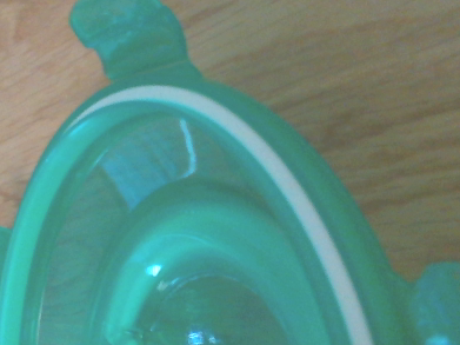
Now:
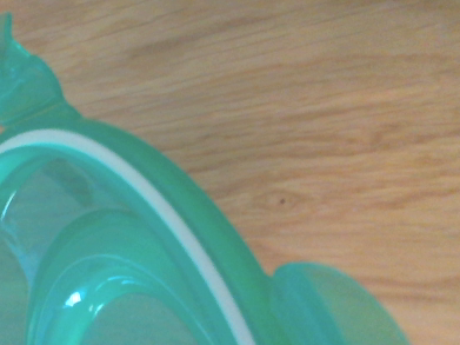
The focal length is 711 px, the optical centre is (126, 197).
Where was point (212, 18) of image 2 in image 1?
[183, 14]
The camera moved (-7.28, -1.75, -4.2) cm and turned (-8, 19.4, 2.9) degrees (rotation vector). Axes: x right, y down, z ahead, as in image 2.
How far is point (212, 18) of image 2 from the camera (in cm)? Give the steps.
In image 1: (183, 14)
Lens distortion: small
Without the rotation = (183, 14) rotated by (8, -19.4, -2.9) degrees = (-79, -102)
Shift in x = -79 - 212 = -291 px
Pixels from centre = -79 - 126 = -205 px
Depth = (focal length · move right - pixels from centre · move ahead) / shift = (711 · (-7.28) - (-205) · (-4.2)) / (-291) = (-5176.08 - 861) / (-291) = -6037.08 / (-291) = 20.7 cm
